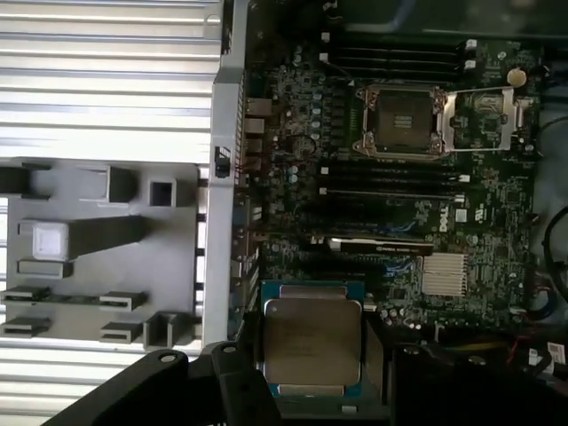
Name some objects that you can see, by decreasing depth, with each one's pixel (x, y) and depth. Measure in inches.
1. green computer motherboard: [420, 193]; 14.6 in
2. silver heatsink: [445, 274]; 14.4 in

